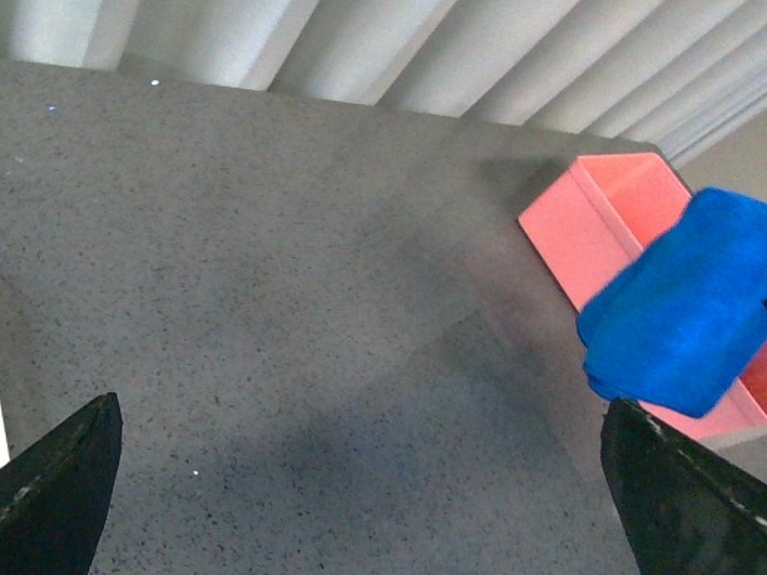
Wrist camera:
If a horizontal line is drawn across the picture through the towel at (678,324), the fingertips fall below it.
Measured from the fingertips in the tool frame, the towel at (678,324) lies 9.0 inches to the right, 5.2 inches down and 9.2 inches forward.
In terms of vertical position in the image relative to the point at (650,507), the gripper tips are further up.
